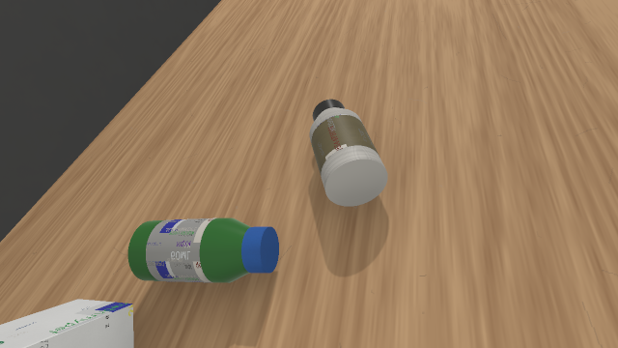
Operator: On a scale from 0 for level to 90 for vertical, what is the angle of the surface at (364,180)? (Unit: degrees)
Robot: 90
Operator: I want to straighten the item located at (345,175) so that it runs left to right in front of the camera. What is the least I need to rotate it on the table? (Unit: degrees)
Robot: 80
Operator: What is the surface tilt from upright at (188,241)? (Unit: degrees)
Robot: 73
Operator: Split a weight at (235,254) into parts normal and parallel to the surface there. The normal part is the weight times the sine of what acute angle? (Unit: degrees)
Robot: 41
